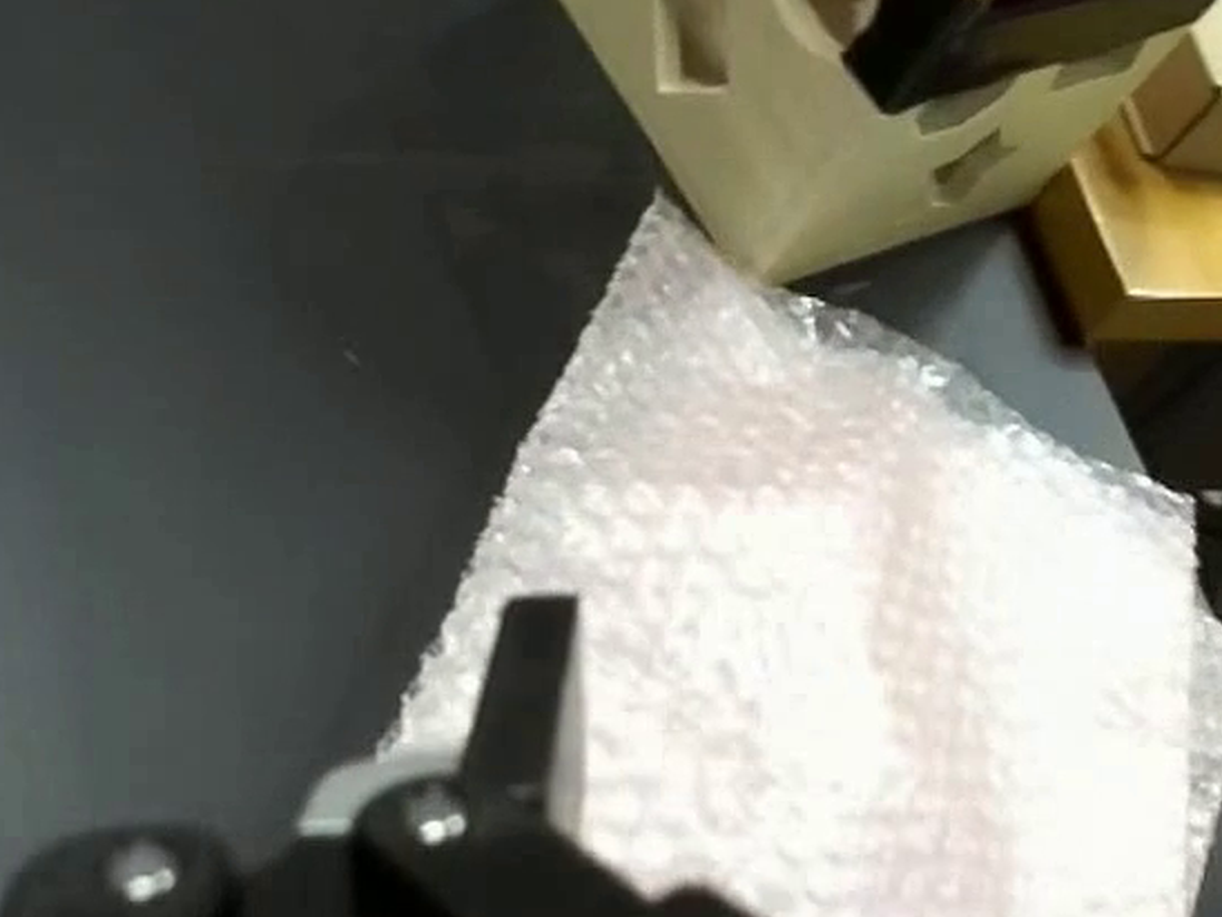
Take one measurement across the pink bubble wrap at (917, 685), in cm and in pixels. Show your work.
True size ≈ 23.8 cm
Edge pixels: (512, 470), (1211, 841)
Apparent size = √((1211 − 512)² + (841 − 470)²) = 791 px
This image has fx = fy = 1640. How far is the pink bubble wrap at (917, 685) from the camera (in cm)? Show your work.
Depth = focal length × true size ÷ apparent size = 1640 × 23.8 ÷ 791 = 49.3 cm
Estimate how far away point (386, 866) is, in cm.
10.9
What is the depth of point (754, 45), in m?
0.493
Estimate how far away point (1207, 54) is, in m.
0.585
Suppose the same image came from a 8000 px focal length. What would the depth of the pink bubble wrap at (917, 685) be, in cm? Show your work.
Depth = focal length × true size ÷ apparent size = 8000 × 23.8 ÷ 791 = 240.7 cm
